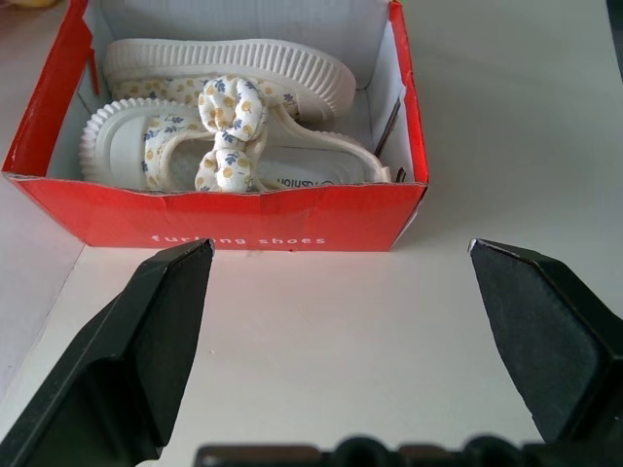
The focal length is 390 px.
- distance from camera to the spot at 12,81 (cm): 26.5
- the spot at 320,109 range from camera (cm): 23.4
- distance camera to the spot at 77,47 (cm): 20.7
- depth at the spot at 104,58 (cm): 22.6
